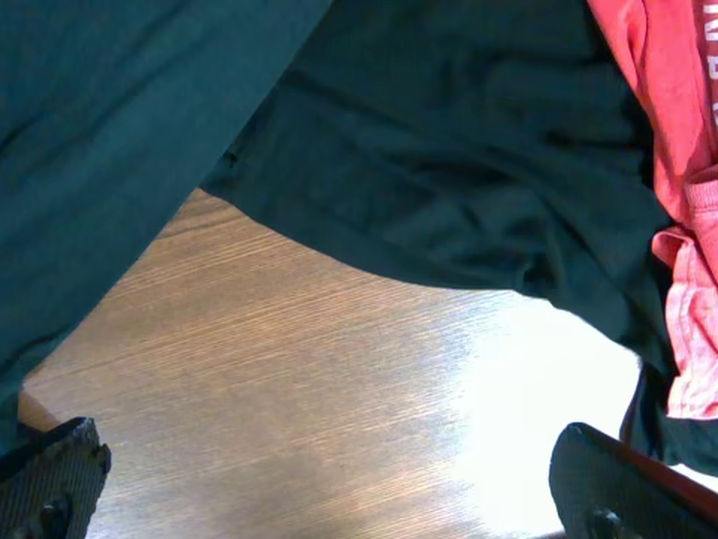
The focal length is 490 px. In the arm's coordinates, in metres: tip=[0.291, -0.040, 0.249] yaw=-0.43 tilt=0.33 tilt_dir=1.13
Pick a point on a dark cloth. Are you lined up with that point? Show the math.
Dark cloth: at (53, 111)
Spot straight below the gripper: (327, 280)
Gap right in the image ≈ -0.195 m
Gap up in the image ≈ 0.120 m
Image right, in the arm's axes = (cos(yaw), sin(yaw)) = (cos(-0.43), sin(-0.43)) = (0.909, -0.417)
Image up, in the arm's axes = (-sin(yaw), cos(yaw)) = (0.417, 0.909)
Move = gap right × image right + gap up × image up = -0.195 × (0.909, -0.417) + 0.120 × (0.417, 0.909) = (-0.127, 0.190) m
New position = tip + move = (0.291, -0.040) + (-0.127, 0.190) = (0.164, 0.150) m
Length of the move = √((-0.127)² + 0.190²) = 0.229 m
Lined up (within 0.02 m)? 0.229 ≥ 0.02, so no
